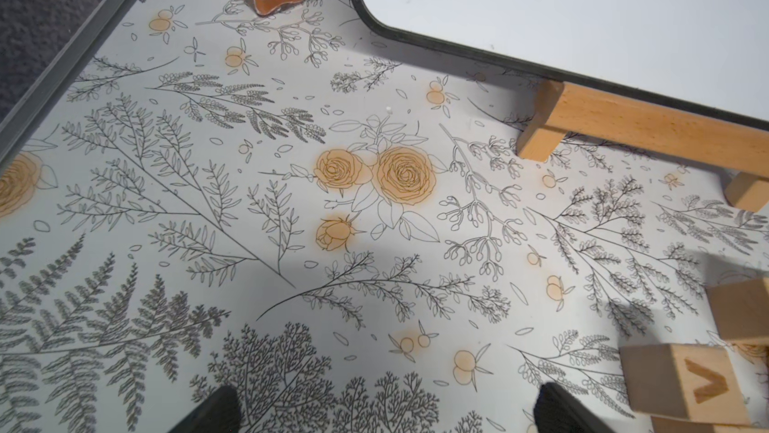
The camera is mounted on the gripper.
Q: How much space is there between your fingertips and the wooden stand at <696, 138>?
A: 20.0 cm
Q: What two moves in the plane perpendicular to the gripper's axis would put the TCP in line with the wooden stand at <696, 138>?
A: right by 16.5 cm; up by 5.2 cm
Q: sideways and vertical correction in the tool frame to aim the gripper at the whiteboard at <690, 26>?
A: right by 14.9 cm; up by 10.1 cm
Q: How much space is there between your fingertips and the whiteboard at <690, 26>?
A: 21.1 cm
